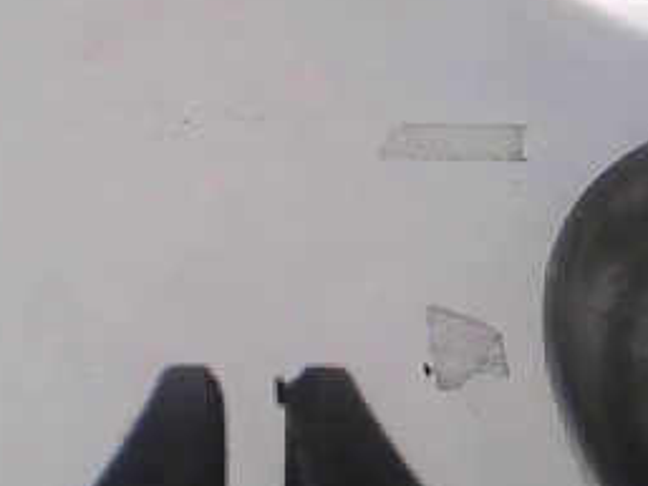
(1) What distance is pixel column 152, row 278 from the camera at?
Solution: It's about 0.350 metres away.
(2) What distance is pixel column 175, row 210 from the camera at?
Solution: It's about 0.374 metres away.
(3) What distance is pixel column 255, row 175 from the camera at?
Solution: It's about 0.390 metres away.
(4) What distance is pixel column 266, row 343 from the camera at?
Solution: It's about 0.335 metres away.
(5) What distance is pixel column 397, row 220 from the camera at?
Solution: It's about 0.379 metres away.
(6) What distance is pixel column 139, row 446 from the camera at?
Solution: It's about 0.101 metres away.
